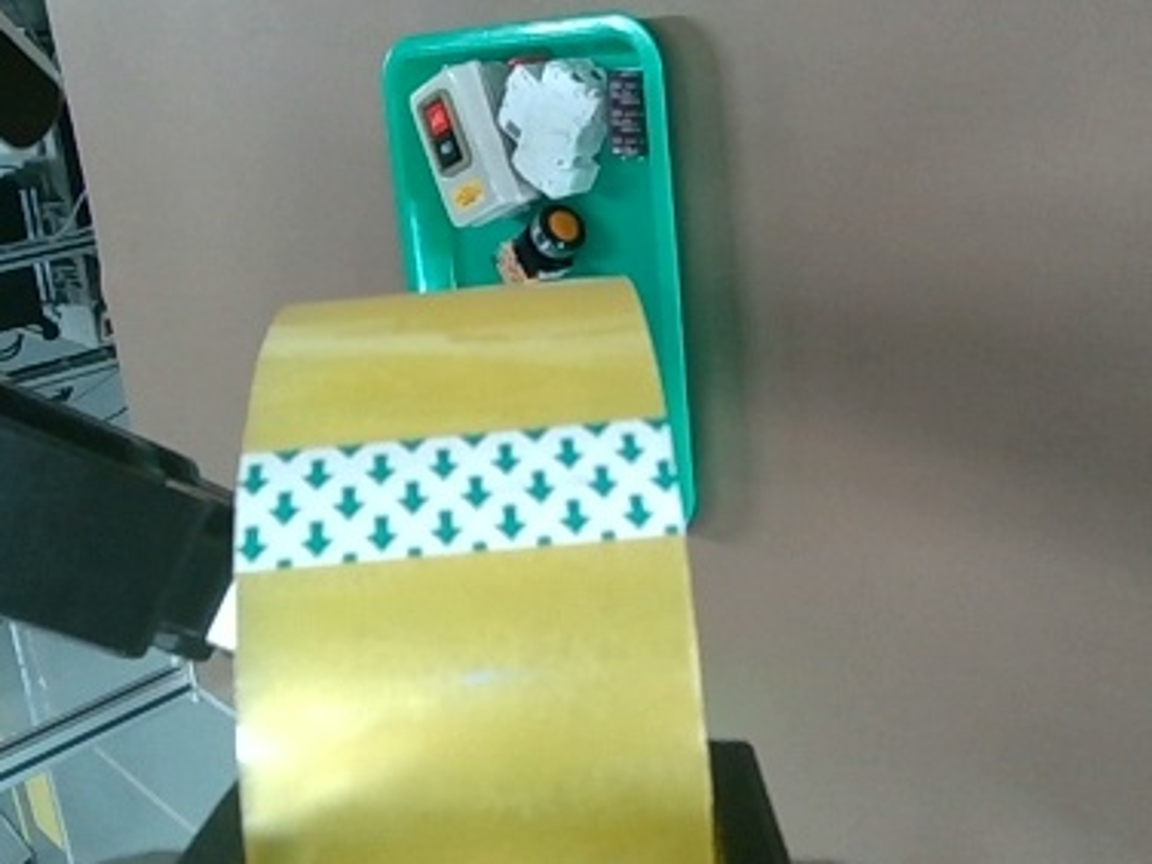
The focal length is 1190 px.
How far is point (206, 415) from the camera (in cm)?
126.0
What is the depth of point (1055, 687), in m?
0.647
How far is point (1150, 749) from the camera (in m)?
0.618
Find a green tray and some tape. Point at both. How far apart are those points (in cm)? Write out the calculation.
Green tray: at (632, 203), depth: about 75.0 cm
Tape: at (476, 779), depth: about 12.9 cm
Gap in the image plane: about 15.4 cm
Depth gap = 75.0 - 12.9 = 62.1 cm
Distance = sqrt(gap in the image plane^2 + depth gap^2) = sqrt(15.4^2 + 62.1^2) = 64.0 cm
